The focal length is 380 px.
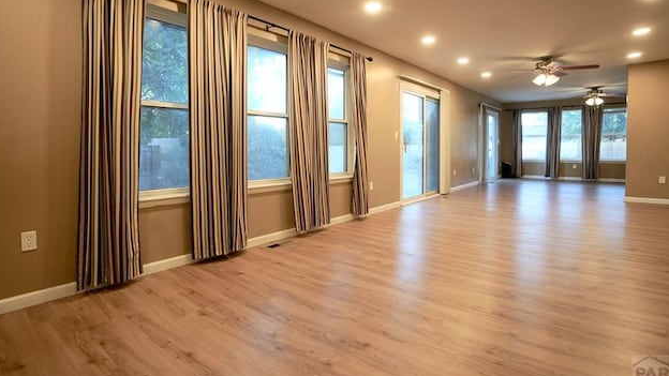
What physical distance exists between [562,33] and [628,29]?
76cm

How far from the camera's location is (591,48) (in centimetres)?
577

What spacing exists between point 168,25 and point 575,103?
38.7ft

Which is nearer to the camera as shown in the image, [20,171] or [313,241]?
[20,171]

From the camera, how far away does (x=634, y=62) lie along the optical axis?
674 centimetres

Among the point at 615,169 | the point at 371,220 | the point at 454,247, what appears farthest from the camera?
the point at 615,169

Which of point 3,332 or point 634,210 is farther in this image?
point 634,210

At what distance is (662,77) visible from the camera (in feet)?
21.8

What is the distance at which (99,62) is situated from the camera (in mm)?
2629

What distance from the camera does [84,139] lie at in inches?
102

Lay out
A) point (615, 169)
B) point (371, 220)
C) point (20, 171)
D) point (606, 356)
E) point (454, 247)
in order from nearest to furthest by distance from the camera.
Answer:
point (606, 356) → point (20, 171) → point (454, 247) → point (371, 220) → point (615, 169)

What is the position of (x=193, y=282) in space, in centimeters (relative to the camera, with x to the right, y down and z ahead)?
(-108, 72, 291)

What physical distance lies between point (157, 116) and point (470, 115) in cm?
827

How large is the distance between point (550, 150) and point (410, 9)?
969cm

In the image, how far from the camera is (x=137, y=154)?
286 cm

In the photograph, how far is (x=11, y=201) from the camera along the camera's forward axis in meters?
2.38

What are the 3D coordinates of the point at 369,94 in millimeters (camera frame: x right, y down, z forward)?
(513, -1371, 5643)

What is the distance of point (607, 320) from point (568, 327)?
0.90 ft

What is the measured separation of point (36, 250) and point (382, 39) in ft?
14.9

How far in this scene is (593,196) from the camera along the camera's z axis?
767 cm

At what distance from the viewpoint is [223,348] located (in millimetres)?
1923

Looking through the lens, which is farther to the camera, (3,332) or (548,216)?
(548,216)

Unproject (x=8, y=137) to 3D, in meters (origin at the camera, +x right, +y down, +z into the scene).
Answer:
(-2.02, -0.31, 2.35)
